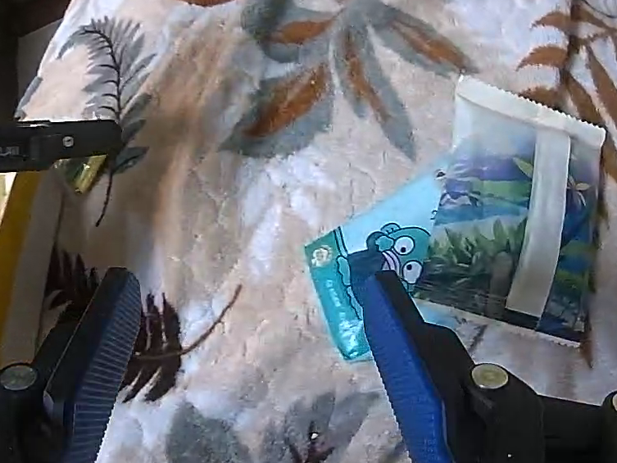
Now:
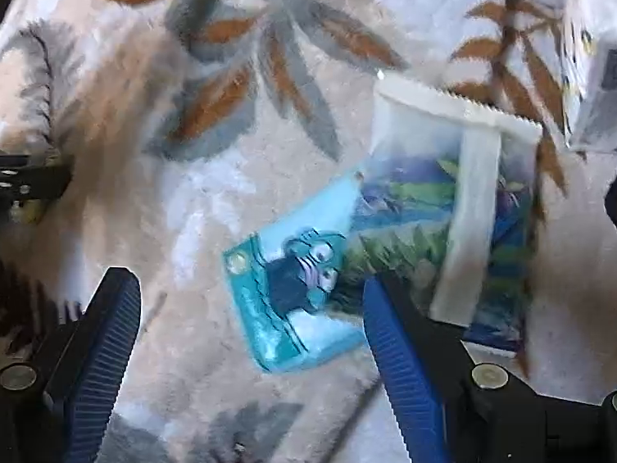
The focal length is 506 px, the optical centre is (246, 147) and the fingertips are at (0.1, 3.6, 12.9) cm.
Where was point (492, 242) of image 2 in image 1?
[563, 237]
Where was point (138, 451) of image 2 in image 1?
[211, 440]
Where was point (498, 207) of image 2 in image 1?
[568, 205]
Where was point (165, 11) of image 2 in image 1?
[238, 11]
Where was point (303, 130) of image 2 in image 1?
[380, 130]
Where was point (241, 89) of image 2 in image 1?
[317, 89]
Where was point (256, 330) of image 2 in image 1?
[339, 320]
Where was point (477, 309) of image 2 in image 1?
[548, 300]
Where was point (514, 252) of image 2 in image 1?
[581, 248]
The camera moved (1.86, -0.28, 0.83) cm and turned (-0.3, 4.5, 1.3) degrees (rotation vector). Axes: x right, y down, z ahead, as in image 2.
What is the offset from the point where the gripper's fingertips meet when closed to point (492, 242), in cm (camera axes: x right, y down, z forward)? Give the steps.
In image 1: (563, 237)
Lens distortion: too large to triangulate
Depth ≈ 15.0 cm
Right of the camera ≈ 8.1 cm
Down from the camera ≈ 3.1 cm
From the fingertips = (right, down, depth) − fingertips = (8.1, 3.1, 15.0) − (0.1, 3.6, 12.9) = (8.0, -0.5, 2.1) cm
Is that point where the fingertips would close? no
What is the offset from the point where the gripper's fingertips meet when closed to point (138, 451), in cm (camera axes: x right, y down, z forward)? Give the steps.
In image 1: (211, 440)
Lens distortion: too large to triangulate
Depth ≈ 18.6 cm
Right of the camera ≈ -4.7 cm
Down from the camera ≈ 13.1 cm
From the fingertips = (right, down, depth) − fingertips = (-4.7, 13.1, 18.6) − (0.1, 3.6, 12.9) = (-4.8, 9.5, 5.7) cm
Is that point where the fingertips would close? no
